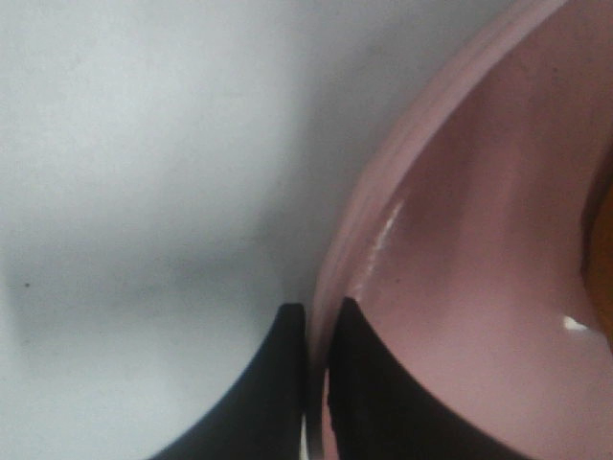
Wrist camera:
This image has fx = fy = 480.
(1) Which is farther out, the spot at <341, 367> or the pink plate at <461, 241>?
Solution: The pink plate at <461, 241>
(2) The burger at <608, 259> is how far from the camera? Don't use digits.
Solution: Twelve centimetres
(3) What's the camera depth reading for the spot at <241, 177>? Don't use digits.
Solution: Eleven centimetres
(4) Say how far the spot at <281, 14> is from the burger at <608, 259>. Don't use digits.
Solution: Ten centimetres
(5) what depth is the spot at <67, 80> at
Don't use digits.
Solution: Ten centimetres
(6) How much distance separates the camera from the spot at <281, 14>? Don't use digits.
Solution: Ten centimetres
(7) distance camera the spot at <180, 241>
Don't use digits.
Solution: Twelve centimetres
